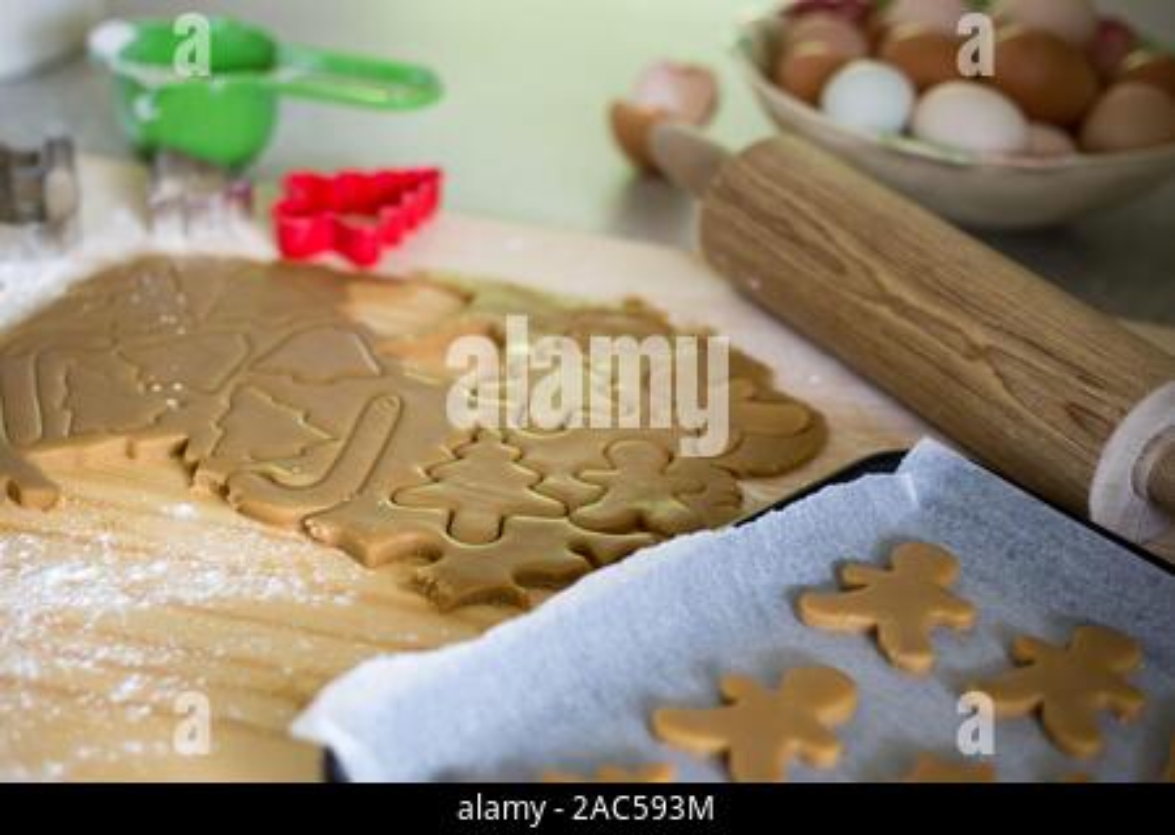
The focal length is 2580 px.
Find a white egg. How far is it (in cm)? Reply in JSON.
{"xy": [970, 118], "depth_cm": 119.7}
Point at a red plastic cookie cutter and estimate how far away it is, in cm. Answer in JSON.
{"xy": [353, 212], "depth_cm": 123.9}
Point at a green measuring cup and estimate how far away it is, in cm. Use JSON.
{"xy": [236, 84], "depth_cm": 124.7}
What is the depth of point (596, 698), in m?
0.90
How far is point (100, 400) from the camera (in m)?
1.06
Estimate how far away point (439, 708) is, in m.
0.87
